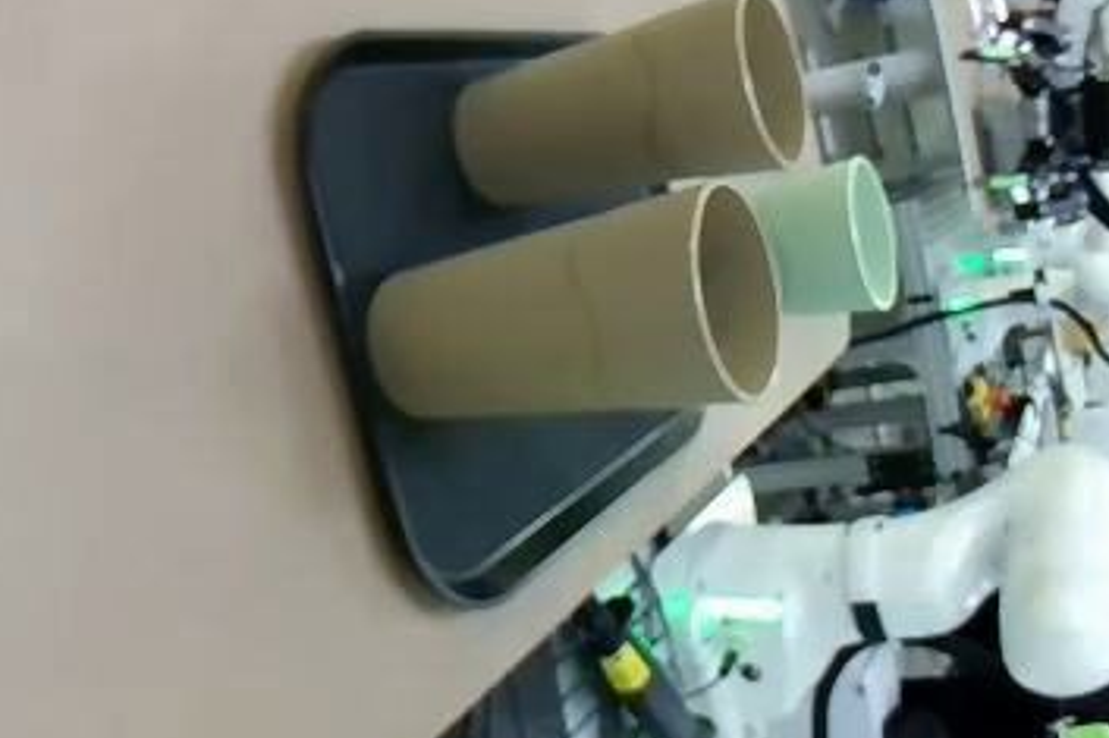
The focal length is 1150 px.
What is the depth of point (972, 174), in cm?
214.6
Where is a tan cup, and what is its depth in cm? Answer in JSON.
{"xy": [692, 92], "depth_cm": 48.2}
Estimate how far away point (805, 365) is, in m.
0.980
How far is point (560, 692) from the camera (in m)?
0.813
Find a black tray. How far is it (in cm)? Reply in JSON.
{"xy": [488, 494], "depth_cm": 53.7}
